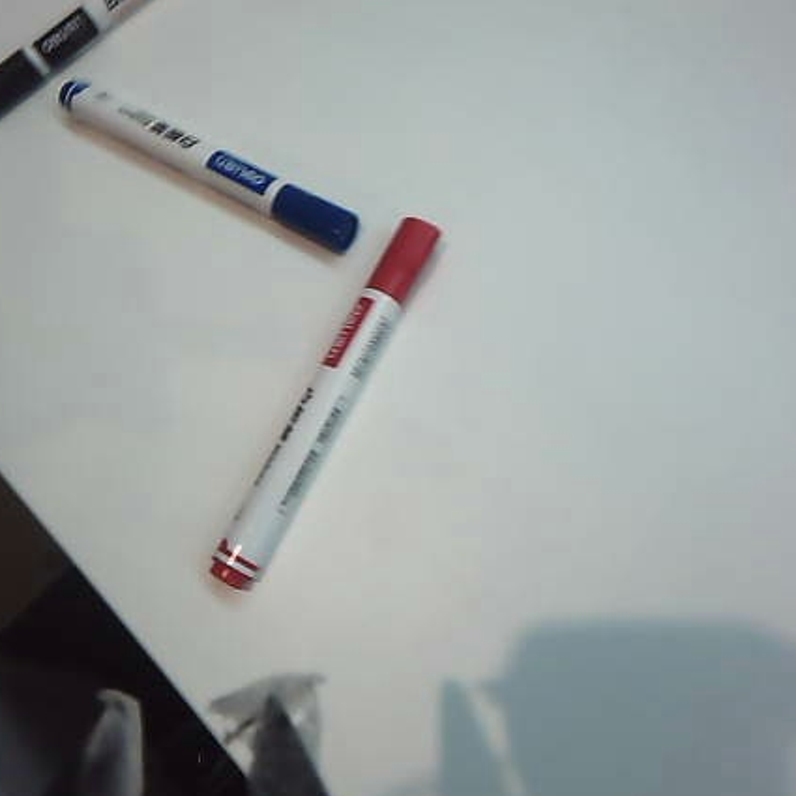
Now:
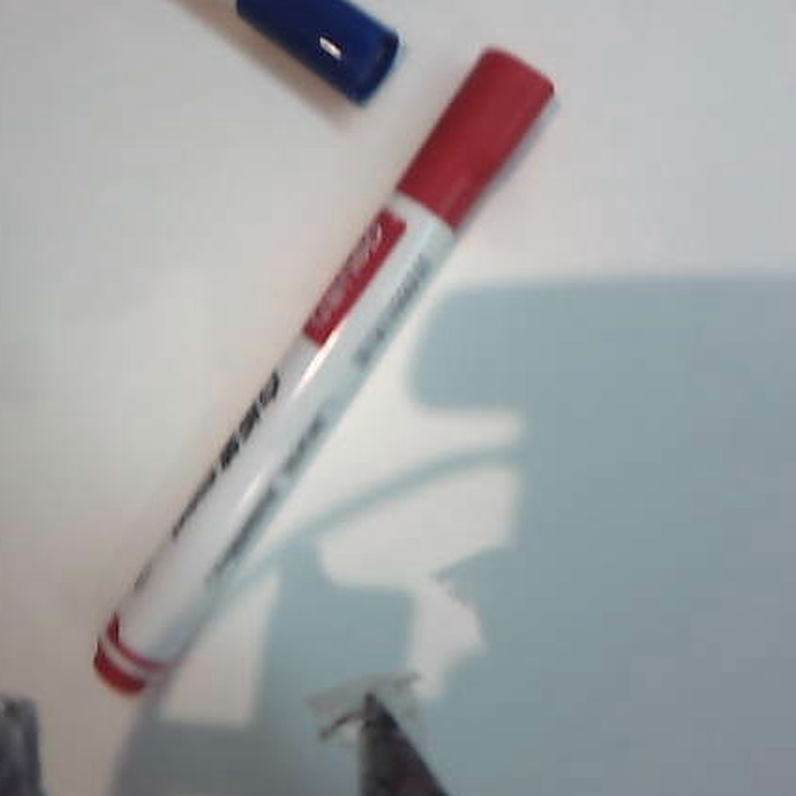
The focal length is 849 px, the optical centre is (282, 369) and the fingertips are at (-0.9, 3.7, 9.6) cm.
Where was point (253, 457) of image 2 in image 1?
[301, 434]
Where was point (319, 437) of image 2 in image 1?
[339, 419]
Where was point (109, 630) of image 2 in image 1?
[220, 548]
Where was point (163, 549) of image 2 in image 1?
[251, 494]
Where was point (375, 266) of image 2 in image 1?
[359, 324]
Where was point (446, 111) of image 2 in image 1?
[387, 247]
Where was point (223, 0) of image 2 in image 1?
[261, 208]
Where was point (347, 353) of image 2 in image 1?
[348, 371]
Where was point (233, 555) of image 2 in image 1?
[292, 494]
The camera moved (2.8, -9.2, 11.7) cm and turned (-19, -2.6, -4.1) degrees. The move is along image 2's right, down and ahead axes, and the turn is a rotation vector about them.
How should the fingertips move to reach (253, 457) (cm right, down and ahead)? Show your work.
Match in image 1: (301, 434)
Lens distortion: small
With the camera's turn undone = (301, 434) rotated by (19, 2.6, 4.1) degrees = (347, 150)
Disparity in y = 150 - 457 = -307 px
Pixels from centre = 150 - 369 = -219 px
Depth = (focal length × move down - pixels from centre × move ahead) / disparity = (849 × (-9.2) - (-219) × 11.7) / (-307) = (-7810.8 - (-2562.3)) / (-307) = -5248.5 / (-307) = 17.1 cm
Right of the camera = (x - centre x) × depth / focal length = (253 - 282) × 17.1 / 849 = -0.6 cm
Down from the camera = (y - centre y) × depth / focal length = (457 - 369) × 17.1 / 849 = 1.8 cm
From the fingertips = (right, down, depth) - fingertips = (-0.6, 1.8, 17.1) - (-0.9, 3.7, 9.6) = (0.3, -1.9, 7.5) cm
Between the fingers? no
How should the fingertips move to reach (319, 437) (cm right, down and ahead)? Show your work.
Match in image 1: (339, 419)
Lens distortion: small
With the camera's turn undone = (339, 419) rotated by (19, 2.6, 4.1) degrees = (387, 137)
Disparity in y = 137 - 437 = -300 px
Pixels from centre = 137 - 369 = -232 px
Depth = (focal length × move down - pixels from centre × move ahead) / disparity = (849 × (-9.2) - (-232) × 11.7) / (-300) = (-7810.8 - (-2714.4)) / (-300) = -5096.4 / (-300) = 17.0 cm
Right of the camera = (x - centre x) × depth / focal length = (319 - 282) × 17.0 / 849 = 0.7 cm
Down from the camera = (y - centre y) × depth / focal length = (437 - 369) × 17.0 / 849 = 1.4 cm
From the fingertips = (right, down, depth) - fingertips = (0.7, 1.4, 17.0) - (-0.9, 3.7, 9.6) = (1.6, -2.3, 7.4) cm
Between the fingers? no
